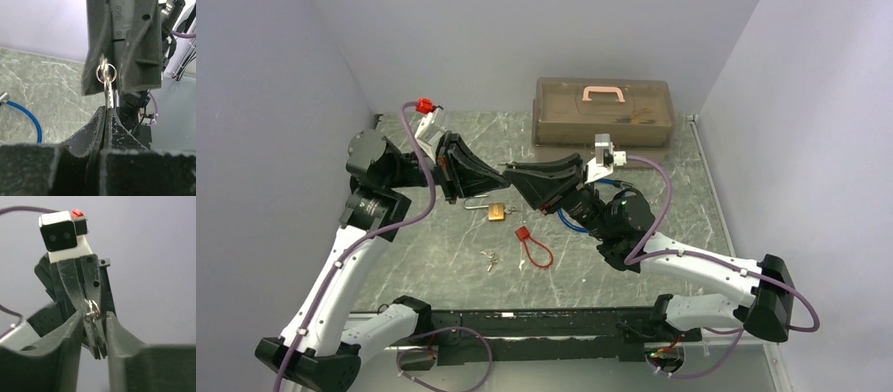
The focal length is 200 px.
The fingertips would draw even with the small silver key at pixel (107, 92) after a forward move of 1.9 cm.
